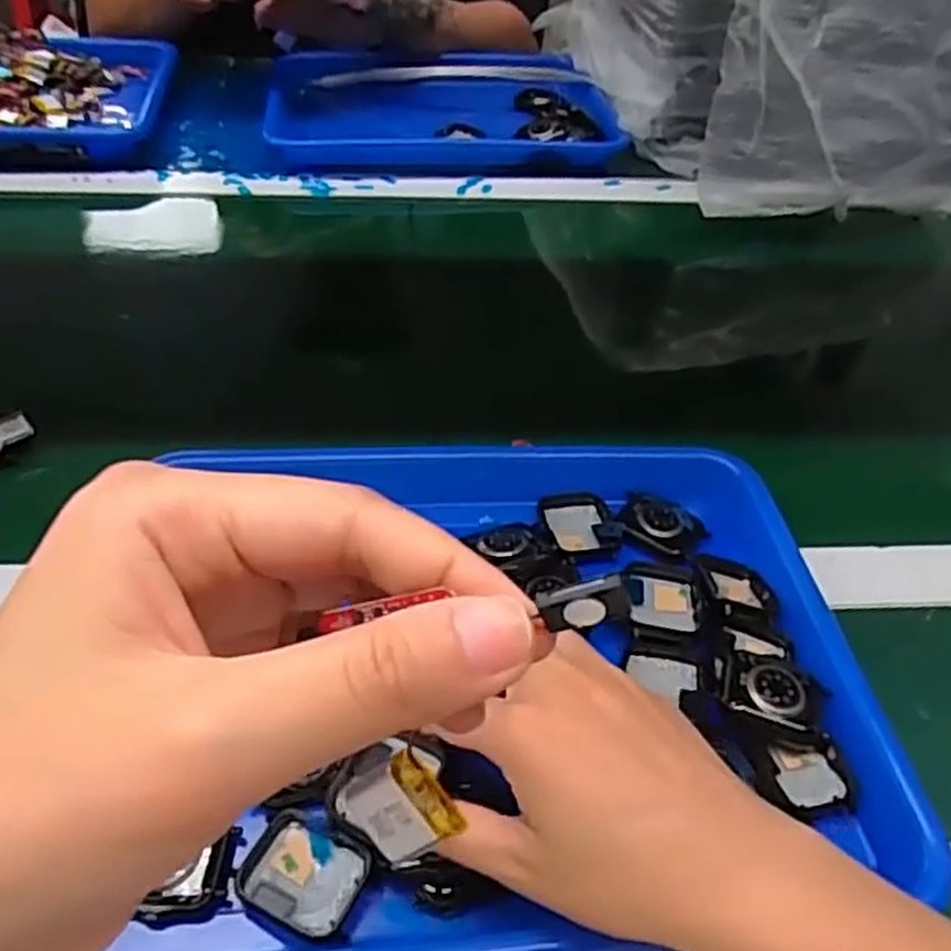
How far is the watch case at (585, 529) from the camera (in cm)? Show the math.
Endpoints: (542, 525), (618, 525)
True span ≈ 3.9 cm
Span in the image = 618 - 542 = 76 px
Focal length ≈ 840 px
Depth = focal length × true span / span in the image = 840 × 3.9 / 76 = 43.1 cm
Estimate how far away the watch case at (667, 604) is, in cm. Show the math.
Endpoints: (630, 599), (701, 599)
True span ≈ 3.3 cm
Span in the image = 701 - 630 = 71 px
Depth = focal length × true span / span in the image = 840 × 3.3 / 71 = 39.0 cm
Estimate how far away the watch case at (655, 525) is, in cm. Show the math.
Endpoints: (623, 505), (698, 545)
True span ≈ 4.4 cm
Span in the image = √((698 - 623)² + (545 - 505)²) = 85 px
Depth = focal length × true span / span in the image = 840 × 4.4 / 85 = 43.5 cm
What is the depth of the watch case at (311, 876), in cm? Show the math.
Endpoints: (254, 845), (354, 904)
True span ≈ 4.2 cm
Span in the image = √((354 - 254)² + (904 - 845)²) = 116 px
Depth = focal length × true span / span in the image = 840 × 4.2 / 116 = 30.4 cm
